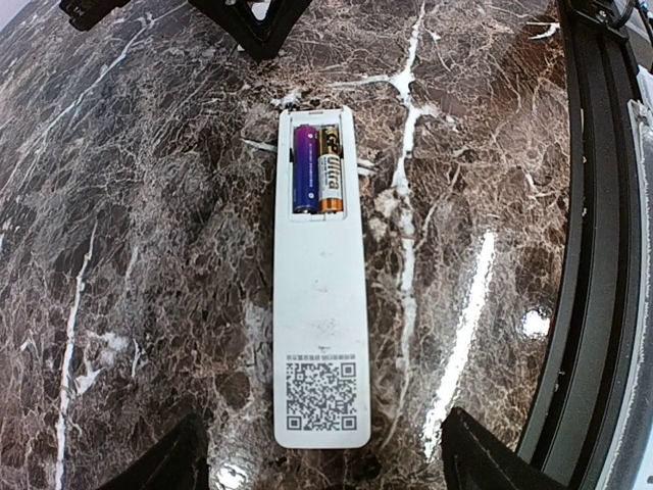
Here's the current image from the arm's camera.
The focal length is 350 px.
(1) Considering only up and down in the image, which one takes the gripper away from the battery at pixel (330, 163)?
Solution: down
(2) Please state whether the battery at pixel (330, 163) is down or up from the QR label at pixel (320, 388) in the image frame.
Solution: up
